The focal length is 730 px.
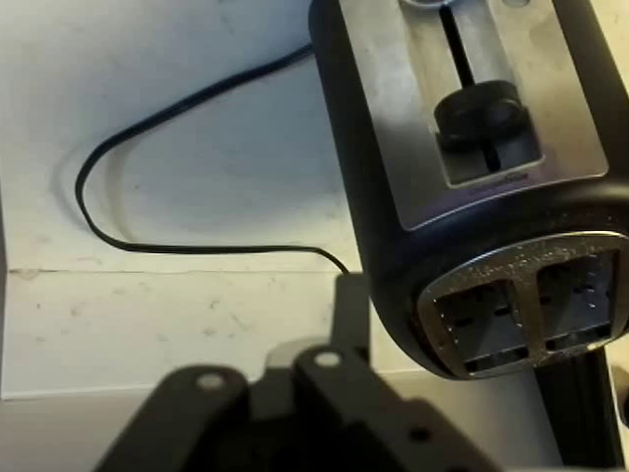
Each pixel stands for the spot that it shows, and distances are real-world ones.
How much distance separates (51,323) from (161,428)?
564 mm

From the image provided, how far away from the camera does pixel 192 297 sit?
2.228 ft

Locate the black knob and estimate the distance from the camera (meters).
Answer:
[482,117], 0.297 meters

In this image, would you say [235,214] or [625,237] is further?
[235,214]

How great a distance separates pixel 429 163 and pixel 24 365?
43.3 centimetres

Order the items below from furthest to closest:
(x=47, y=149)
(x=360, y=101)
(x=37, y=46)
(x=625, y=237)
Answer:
1. (x=47, y=149)
2. (x=37, y=46)
3. (x=360, y=101)
4. (x=625, y=237)

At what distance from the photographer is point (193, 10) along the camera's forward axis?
420mm

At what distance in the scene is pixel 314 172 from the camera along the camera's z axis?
0.577 meters

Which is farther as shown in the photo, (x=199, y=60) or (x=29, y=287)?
(x=29, y=287)

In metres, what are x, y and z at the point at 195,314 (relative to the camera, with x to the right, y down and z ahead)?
(-0.106, 0.071, 0.672)

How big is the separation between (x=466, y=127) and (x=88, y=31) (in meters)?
0.236

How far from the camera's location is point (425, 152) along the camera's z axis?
0.313 meters

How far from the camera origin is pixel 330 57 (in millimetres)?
369

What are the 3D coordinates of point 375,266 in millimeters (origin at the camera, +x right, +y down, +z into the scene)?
(27, 13, 321)

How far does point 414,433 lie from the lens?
9.4 centimetres

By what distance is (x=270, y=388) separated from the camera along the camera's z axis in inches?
4.86

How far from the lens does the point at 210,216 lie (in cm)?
60.9

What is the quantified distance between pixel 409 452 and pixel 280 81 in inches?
16.19
